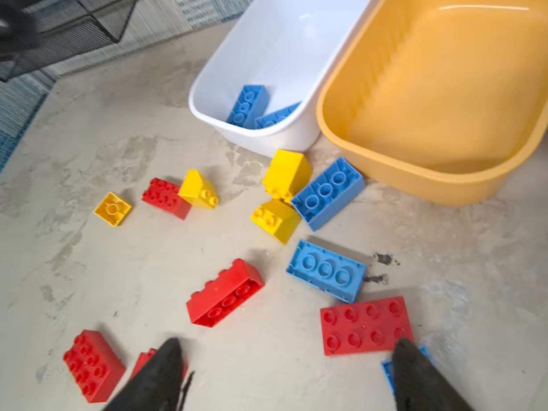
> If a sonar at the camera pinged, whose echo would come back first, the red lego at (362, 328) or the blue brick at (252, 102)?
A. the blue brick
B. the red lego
B.
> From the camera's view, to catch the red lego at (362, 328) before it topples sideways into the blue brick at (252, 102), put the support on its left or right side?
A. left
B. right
A.
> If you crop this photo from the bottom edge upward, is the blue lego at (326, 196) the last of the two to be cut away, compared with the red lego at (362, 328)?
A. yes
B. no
A.
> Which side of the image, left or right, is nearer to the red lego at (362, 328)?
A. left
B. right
B.
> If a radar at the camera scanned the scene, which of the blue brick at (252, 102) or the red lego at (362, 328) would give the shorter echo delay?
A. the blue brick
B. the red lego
B.
